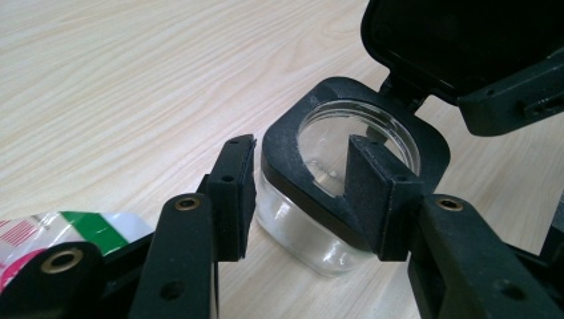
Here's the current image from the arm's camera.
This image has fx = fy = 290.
**Question:** Is the packet at pixel (65, 230) nearer the camera than the spot at (426, 258), or is it the reverse? Tell me briefly.
**Answer:** The spot at (426, 258), it seems.

**Question:** Estimate how far from the lens the black square collar at pixel (293, 133) is. Tell me briefly.
**Answer:** 12.7 centimetres, roughly.

**Question:** How much distance separates the camera from the spot at (264, 97)? Tell me briefly.
**Answer:** About 25.1 centimetres from the camera.

**Question:** Which is the far one, the spot at (349, 128) or the spot at (154, 150)? Answer in a sentence.
**Answer:** The spot at (154, 150) is further.

**Question:** please estimate depth for the spot at (88, 200)
Answer in a sentence.
**Answer:** The spot at (88, 200) sits about 18.5 centimetres away.

**Question:** Is the spot at (472, 210) farther from the camera than the spot at (32, 69), or is it the other way around? Answer in a sentence.
**Answer:** The spot at (32, 69) is deeper.

**Question:** Please determine how far apart the spot at (349, 128) and the spot at (426, 258) are. Answer in a sentence.
**Answer:** I get 9.8 centimetres.

